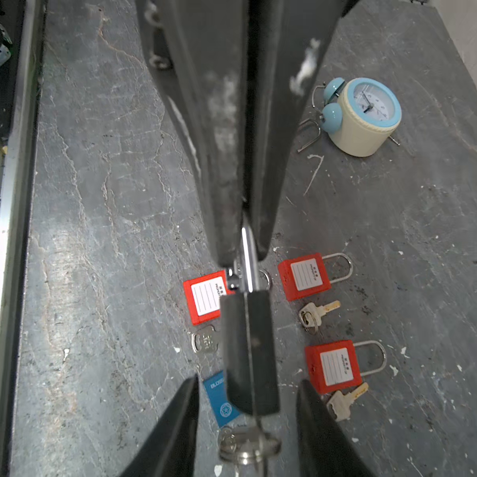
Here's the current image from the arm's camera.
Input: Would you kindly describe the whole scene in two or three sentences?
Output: A dark gripper mechanism reaches down over a scuffed grey surface. Red objects with white labels, including padlocks, lie below it near some keys and a small blue item. A small cream and light blue alarm clock rests towards the upper right.
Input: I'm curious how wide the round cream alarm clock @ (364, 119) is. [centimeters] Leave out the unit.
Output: 10.3
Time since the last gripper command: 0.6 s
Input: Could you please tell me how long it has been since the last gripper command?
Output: It has been 0.6 s since the last gripper command.
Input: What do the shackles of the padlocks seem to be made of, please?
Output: The shackles seem to be made of shiny metal.
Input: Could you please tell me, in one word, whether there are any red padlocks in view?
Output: Yes
